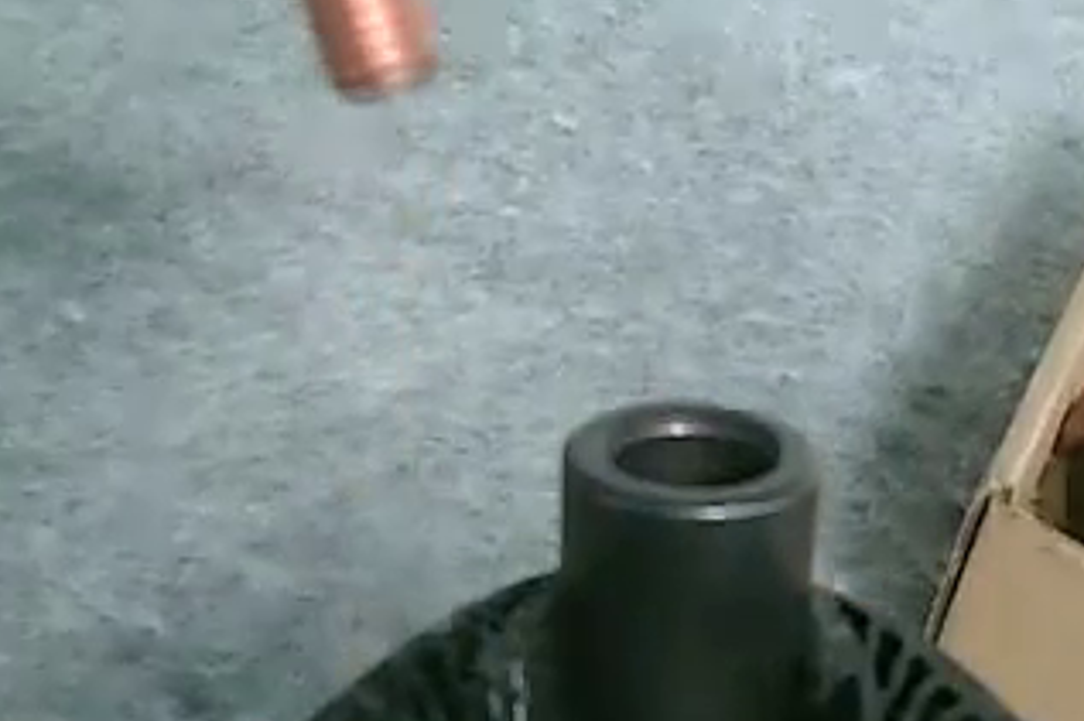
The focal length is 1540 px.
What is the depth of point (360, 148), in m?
0.325
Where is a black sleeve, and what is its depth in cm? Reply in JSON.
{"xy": [685, 538], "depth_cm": 10.3}
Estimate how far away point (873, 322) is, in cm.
31.1
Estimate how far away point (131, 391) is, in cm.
26.0
